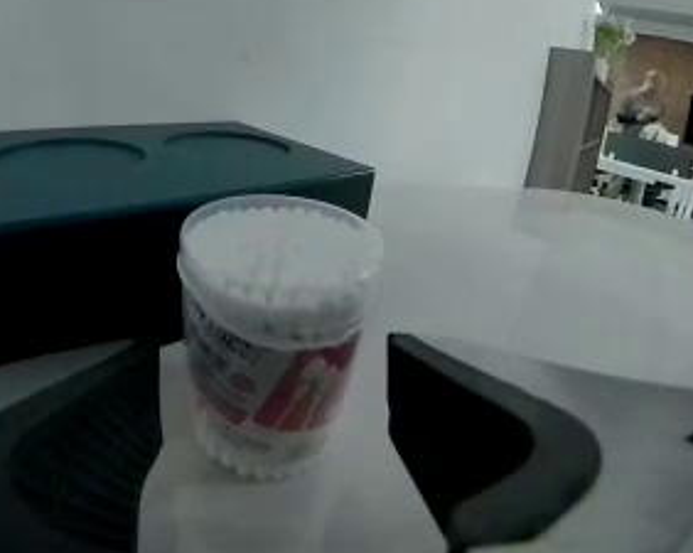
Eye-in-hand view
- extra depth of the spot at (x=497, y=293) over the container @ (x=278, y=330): 17.5 cm.
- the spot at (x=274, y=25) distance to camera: 25.9 cm.
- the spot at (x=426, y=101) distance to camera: 48.9 cm.
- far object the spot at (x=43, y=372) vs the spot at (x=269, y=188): The spot at (x=269, y=188).
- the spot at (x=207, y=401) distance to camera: 10.2 cm.
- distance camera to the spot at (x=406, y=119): 46.9 cm.
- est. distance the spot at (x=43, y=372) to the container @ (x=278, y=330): 5.2 cm.
